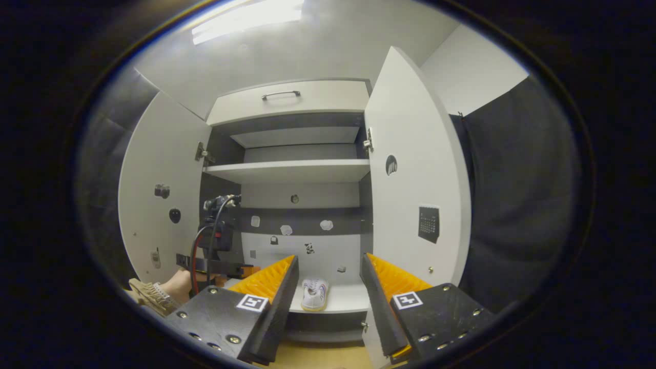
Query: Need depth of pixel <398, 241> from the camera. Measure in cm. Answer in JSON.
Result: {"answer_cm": 21.6}
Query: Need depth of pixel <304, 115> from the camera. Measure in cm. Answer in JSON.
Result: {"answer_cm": 40.7}
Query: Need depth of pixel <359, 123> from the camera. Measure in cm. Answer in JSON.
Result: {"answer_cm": 45.3}
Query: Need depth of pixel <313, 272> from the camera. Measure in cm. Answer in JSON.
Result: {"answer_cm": 58.2}
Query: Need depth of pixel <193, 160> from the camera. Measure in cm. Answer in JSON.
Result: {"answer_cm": 33.0}
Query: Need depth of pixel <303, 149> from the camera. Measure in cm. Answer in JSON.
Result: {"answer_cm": 65.4}
